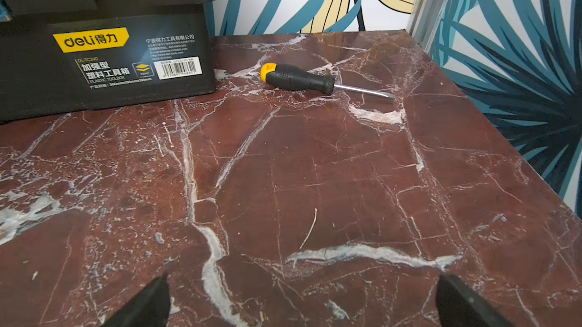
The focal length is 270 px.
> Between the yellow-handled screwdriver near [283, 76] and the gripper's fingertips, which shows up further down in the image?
The gripper's fingertips are further down in the image.
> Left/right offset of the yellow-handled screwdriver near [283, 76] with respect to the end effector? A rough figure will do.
It comes to 24 mm left.
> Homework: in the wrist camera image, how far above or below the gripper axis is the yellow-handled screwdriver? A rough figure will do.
That's 5 mm up, gripper frame.
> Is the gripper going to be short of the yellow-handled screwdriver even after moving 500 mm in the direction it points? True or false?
false
